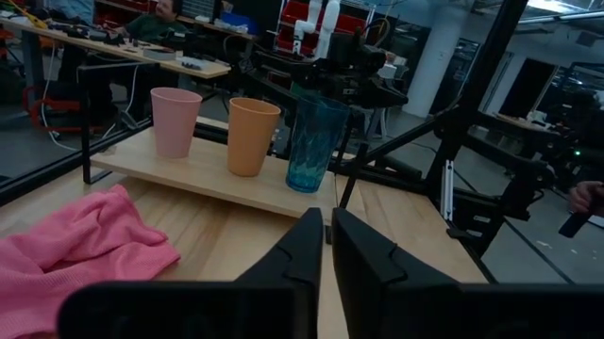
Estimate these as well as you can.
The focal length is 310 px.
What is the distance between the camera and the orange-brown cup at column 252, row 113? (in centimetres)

The estimated depth of the orange-brown cup at column 252, row 113 from the camera is 47.5 cm.

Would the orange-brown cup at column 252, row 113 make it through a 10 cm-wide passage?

Yes.

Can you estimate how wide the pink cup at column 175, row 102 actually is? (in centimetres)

The true width of the pink cup at column 175, row 102 is 6.6 cm.

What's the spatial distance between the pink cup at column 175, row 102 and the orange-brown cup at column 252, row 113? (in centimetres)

The distance of the pink cup at column 175, row 102 from the orange-brown cup at column 252, row 113 is about 12.9 cm.

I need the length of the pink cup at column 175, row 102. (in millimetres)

In the real world, the longest dimension of the pink cup at column 175, row 102 is about 126 mm.

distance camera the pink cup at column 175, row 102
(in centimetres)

The distance between the lens and the pink cup at column 175, row 102 is 48.7 cm.

